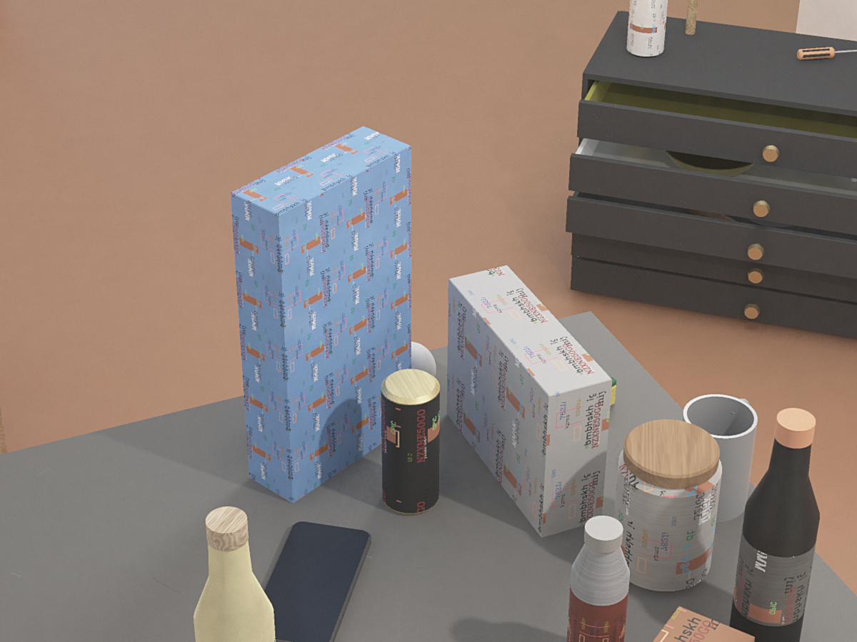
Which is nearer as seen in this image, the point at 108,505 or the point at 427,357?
the point at 108,505

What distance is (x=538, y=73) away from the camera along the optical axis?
405.4 cm

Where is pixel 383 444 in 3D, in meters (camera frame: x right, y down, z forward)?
(-0.041, 0.112, 1.601)

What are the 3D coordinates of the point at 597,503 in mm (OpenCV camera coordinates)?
(155, 168, 1611)

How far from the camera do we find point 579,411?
1.54 metres

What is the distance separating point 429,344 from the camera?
312.4 cm

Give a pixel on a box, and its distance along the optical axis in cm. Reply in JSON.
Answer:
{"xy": [527, 399], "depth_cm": 156.2}

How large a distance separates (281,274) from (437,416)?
0.658ft

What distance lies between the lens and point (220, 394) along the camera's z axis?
9.834 ft

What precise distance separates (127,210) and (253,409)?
77.63 inches

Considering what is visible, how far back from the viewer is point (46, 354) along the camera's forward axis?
3.09 meters

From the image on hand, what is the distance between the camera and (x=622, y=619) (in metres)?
1.42

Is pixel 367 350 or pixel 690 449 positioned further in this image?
pixel 367 350

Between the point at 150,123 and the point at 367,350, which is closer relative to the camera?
the point at 367,350

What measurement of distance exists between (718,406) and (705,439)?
123 millimetres

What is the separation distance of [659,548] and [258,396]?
389mm

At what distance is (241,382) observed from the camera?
3.03m

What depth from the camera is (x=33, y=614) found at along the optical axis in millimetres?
1518
